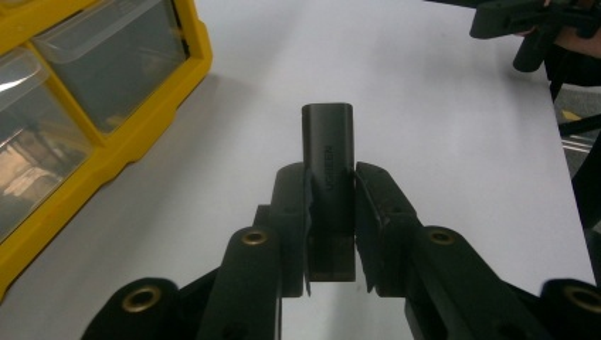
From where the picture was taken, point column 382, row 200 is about 7.3 cm away.
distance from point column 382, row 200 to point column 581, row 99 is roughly 172.2 cm
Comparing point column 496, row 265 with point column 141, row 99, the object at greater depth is point column 141, row 99.
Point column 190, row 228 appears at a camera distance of 21.2 cm.
